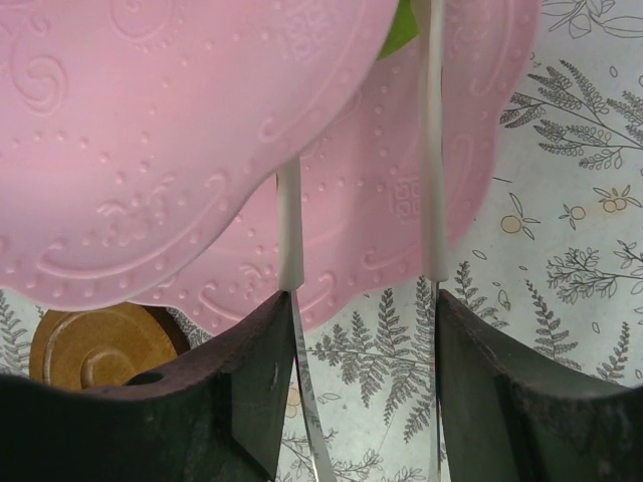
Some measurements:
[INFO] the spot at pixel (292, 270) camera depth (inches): 6
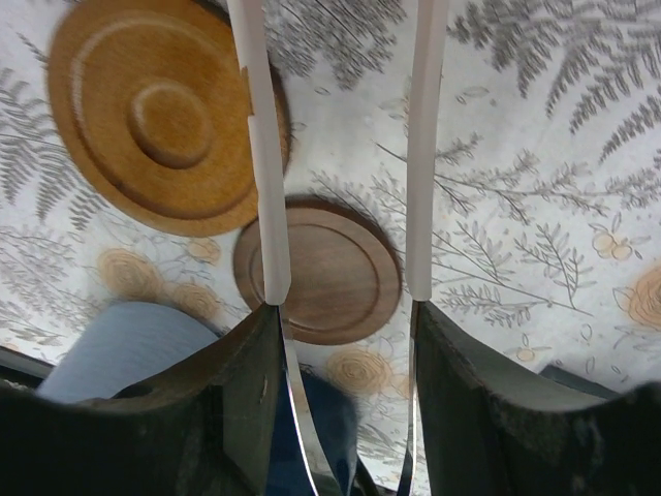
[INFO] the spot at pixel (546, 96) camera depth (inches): 7
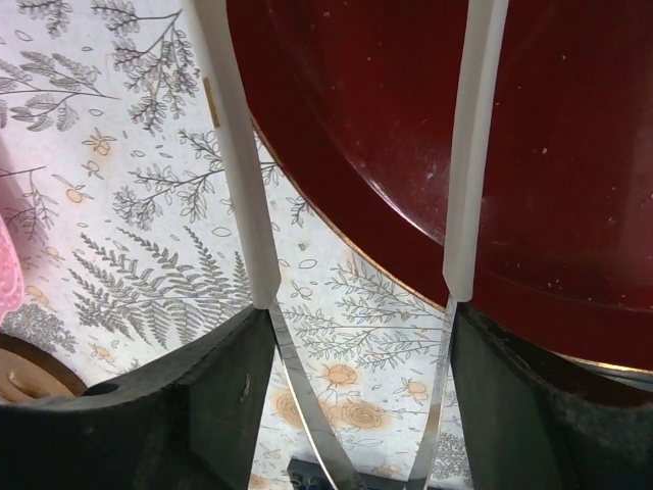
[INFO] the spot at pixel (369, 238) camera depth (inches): 7
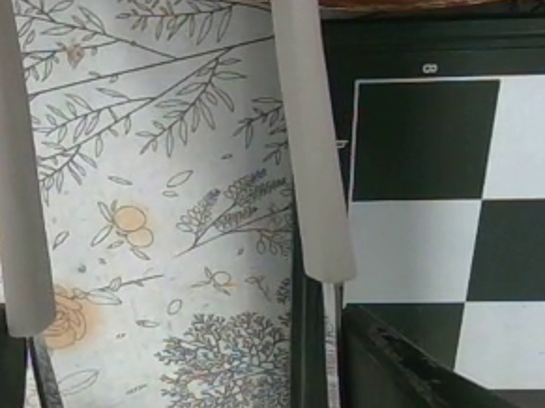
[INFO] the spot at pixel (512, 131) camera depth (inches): 9
